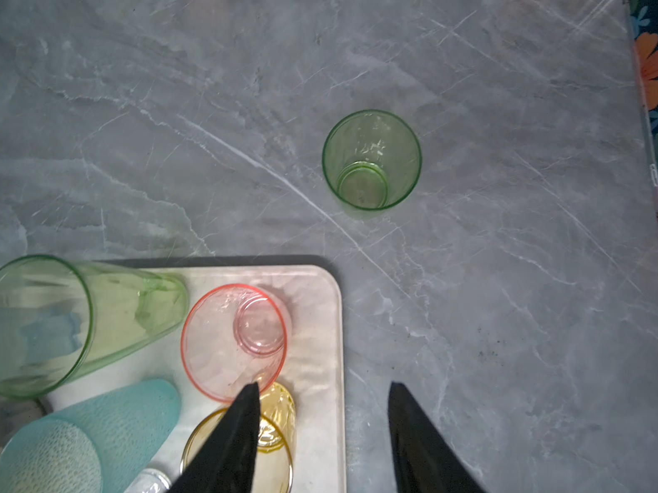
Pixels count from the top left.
Adding atmospheric haze in post, where far objects fade toward gray, which of the short green tumbler near (x=376, y=176) or the teal tumbler near (x=82, y=452) would keep more of its original color?
the teal tumbler

Always grabbing the rightmost remaining item in view, which of the short green tumbler near (x=376, y=176) or the teal tumbler near (x=82, y=452) gets picked second?
the teal tumbler

If a divider were set up midway between the short green tumbler near (x=376, y=176) and the teal tumbler near (x=82, y=452), which compartment would the teal tumbler near (x=82, y=452) end up in, from the camera's view: left or right?
left

